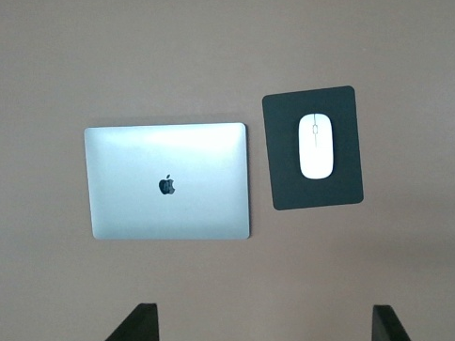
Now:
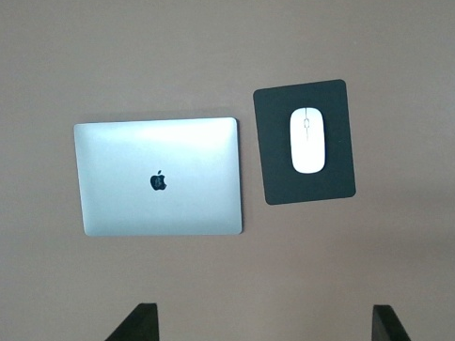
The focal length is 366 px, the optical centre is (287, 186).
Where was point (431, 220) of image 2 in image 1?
[438, 227]
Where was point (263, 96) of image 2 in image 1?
[272, 101]
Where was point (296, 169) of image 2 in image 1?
[304, 175]
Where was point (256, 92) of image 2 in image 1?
[265, 98]
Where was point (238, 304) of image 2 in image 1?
[244, 309]
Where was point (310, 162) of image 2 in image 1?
[318, 167]
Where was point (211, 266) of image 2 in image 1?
[219, 270]
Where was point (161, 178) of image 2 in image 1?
[169, 182]
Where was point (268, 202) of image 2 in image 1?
[276, 207]
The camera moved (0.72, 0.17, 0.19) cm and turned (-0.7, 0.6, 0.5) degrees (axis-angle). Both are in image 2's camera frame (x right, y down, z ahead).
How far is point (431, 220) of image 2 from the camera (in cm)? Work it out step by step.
Match in image 1: (438, 227)
Lens distortion: small
Corrected for the turn = (438, 227) rotated by (0.7, -0.6, -0.5) degrees = (434, 221)
Shift in x = 434 - 431 = 3 px, too small to triangulate
Depth: about 65.5 cm
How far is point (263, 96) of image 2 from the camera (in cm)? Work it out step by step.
Match in image 1: (272, 101)
Lens distortion: small
Corrected for the turn = (272, 101) rotated by (0.7, -0.6, -0.5) degrees = (267, 96)
Shift in x = 267 - 263 = 4 px, too small to triangulate
Depth: about 64.4 cm
